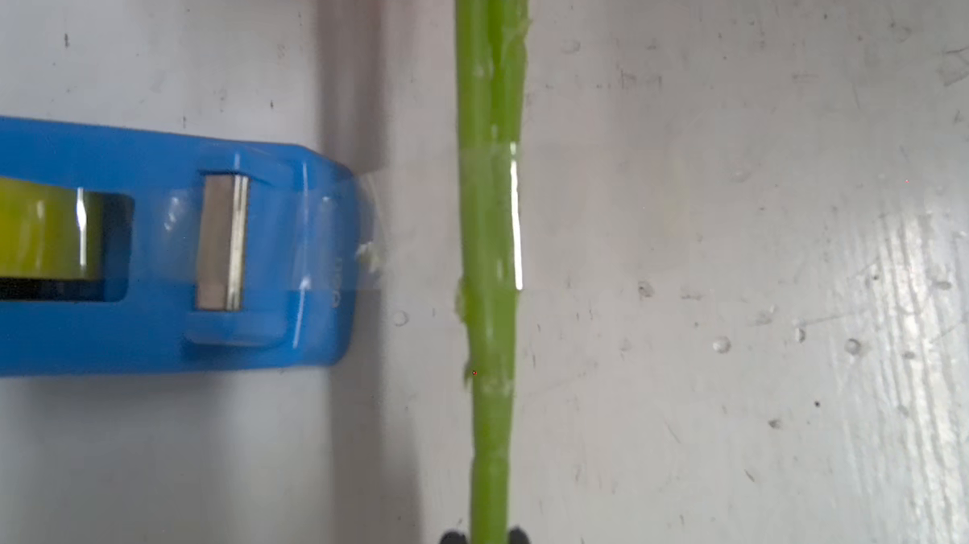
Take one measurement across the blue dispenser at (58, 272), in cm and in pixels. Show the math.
Real size ≈ 5.2 cm
Edges: (58, 122), (58, 374)
Size in pixels = 374 - 122 = 252 px
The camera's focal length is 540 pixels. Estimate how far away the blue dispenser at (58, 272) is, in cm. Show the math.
Distance = focal length * real size / size in pixels = 540 * 5.2 / 252 = 11.1 cm
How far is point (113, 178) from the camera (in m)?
0.121
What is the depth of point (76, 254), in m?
0.116
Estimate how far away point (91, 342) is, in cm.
11.7
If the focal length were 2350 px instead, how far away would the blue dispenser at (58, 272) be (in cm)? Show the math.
Distance = focal length * real size / size in pixels = 2350 * 5.2 / 252 = 48.5 cm
